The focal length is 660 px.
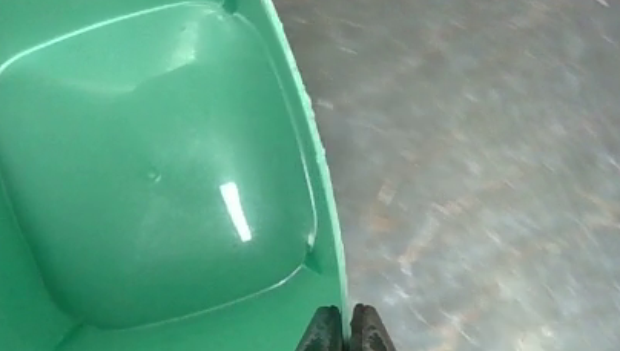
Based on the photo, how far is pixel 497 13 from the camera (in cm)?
38.3

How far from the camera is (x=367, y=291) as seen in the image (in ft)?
1.310

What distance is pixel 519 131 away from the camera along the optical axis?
1.281 feet

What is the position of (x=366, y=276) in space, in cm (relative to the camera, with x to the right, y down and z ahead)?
(3.4, 6.2, 39.9)

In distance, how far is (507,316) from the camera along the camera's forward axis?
40.3cm

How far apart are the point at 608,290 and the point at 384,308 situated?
0.143 meters

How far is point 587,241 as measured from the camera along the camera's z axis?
0.398 meters

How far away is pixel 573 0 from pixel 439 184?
13.0cm

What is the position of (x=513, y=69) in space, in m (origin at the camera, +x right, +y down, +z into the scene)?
(0.119, -0.061, 0.387)

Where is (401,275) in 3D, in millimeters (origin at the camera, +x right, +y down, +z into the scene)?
(56, 61, 399)

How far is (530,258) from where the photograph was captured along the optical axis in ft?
1.308

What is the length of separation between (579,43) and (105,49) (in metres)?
0.261

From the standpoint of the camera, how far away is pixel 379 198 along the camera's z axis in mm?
394

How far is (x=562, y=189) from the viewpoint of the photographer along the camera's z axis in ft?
1.294

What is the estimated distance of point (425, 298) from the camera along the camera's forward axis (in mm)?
400

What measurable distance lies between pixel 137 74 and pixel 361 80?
12.8 centimetres
